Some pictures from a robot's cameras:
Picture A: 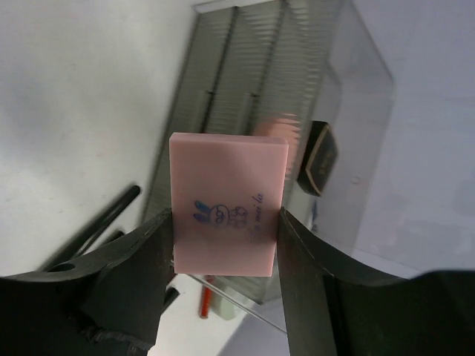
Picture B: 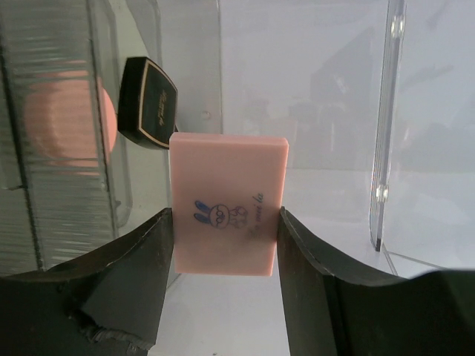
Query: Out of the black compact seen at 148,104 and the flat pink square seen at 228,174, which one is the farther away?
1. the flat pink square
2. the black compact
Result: 2
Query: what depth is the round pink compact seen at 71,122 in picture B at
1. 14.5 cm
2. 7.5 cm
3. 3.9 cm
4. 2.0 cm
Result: 1
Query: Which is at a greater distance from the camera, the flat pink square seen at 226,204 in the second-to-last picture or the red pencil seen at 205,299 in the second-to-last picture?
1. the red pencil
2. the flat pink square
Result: 1
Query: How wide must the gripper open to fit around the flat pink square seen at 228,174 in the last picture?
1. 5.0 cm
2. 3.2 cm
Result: 1
